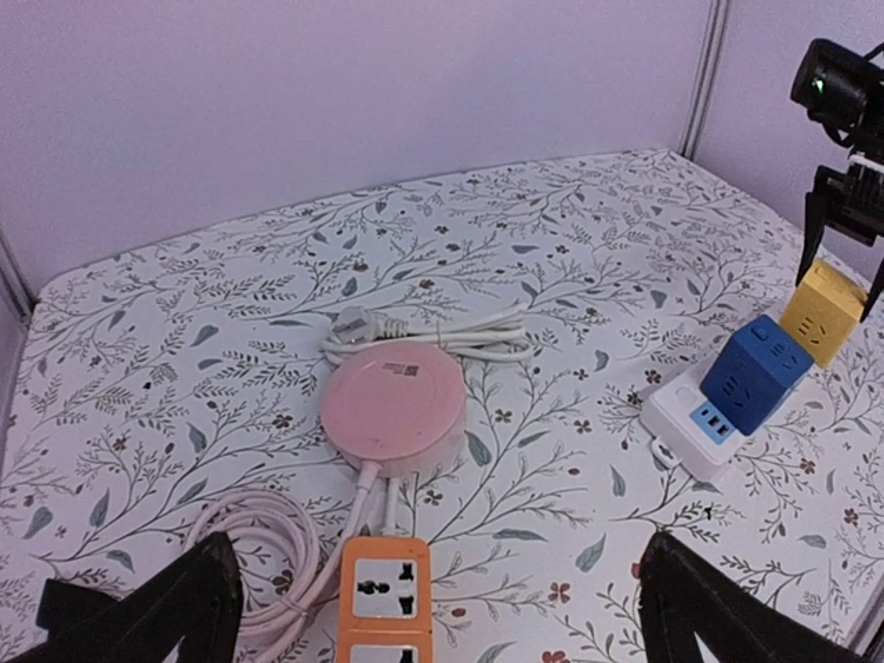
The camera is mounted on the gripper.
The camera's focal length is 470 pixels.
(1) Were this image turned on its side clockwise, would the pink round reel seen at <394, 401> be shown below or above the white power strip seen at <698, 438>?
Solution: Above.
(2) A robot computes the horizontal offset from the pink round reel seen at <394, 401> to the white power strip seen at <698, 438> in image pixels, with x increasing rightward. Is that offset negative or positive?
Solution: Positive.
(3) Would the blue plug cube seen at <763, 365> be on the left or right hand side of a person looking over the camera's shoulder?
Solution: Right.
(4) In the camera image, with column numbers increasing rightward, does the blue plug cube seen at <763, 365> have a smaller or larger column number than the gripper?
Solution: Larger.
